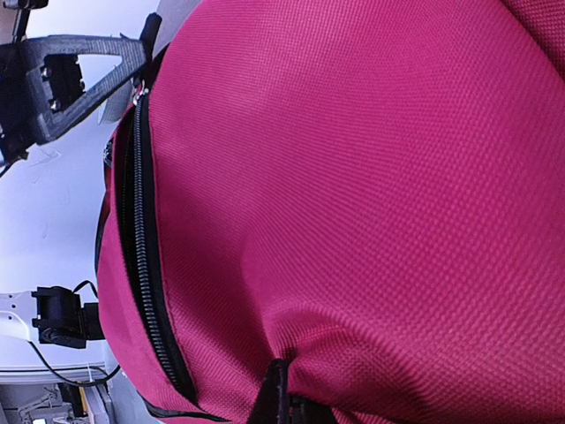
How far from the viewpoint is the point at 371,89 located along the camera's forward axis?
0.080 meters

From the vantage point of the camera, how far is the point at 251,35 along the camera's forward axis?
105 millimetres

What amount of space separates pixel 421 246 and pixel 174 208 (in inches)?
4.03

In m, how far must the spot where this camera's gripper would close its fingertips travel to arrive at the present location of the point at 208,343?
0.031

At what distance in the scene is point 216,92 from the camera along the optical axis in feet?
0.392

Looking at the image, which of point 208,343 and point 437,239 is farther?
point 208,343

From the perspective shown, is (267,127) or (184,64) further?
(184,64)

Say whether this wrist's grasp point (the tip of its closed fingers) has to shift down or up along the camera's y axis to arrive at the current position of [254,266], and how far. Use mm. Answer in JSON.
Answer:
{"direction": "up", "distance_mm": 35}

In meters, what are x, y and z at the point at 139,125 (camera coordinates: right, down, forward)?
(-0.079, -0.045, 0.143)

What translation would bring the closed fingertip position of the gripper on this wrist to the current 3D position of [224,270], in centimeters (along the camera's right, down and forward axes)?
(-2.5, -3.2, 1.8)

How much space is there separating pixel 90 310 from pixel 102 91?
384mm

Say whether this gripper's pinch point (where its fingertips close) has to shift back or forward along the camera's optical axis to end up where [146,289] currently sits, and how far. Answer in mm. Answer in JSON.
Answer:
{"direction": "forward", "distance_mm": 21}

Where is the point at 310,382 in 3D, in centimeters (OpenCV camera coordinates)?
(0.6, 4.8, 7.3)

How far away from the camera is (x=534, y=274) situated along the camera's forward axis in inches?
1.82

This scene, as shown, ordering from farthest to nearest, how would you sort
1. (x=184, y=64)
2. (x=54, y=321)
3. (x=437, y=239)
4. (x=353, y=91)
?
(x=54, y=321) > (x=184, y=64) > (x=353, y=91) > (x=437, y=239)

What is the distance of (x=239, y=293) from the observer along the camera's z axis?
10.5 cm

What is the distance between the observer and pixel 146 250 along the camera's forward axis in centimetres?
11.9

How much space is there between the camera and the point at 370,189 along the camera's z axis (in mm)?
76

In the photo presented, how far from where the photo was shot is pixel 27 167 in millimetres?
440

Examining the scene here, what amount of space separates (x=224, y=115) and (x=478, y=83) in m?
0.093

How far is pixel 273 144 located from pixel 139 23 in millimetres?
675

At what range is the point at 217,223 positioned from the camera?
11.6 centimetres

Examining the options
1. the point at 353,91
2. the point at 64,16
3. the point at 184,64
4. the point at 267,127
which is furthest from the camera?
the point at 64,16

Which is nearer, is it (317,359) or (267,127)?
(317,359)

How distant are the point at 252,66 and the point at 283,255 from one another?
2.84 inches

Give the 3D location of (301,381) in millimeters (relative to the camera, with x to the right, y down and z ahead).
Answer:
(4, 47, 74)

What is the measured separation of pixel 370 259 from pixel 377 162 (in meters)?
0.025
